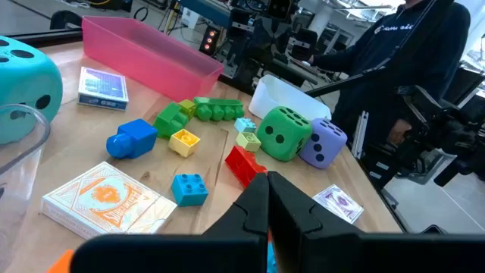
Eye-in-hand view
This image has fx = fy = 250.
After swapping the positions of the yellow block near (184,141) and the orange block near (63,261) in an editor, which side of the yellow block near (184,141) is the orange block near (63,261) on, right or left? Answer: right
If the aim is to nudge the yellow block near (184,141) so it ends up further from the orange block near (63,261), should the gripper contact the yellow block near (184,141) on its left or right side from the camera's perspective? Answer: left
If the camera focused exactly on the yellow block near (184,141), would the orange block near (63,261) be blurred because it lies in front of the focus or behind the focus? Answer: in front of the focus
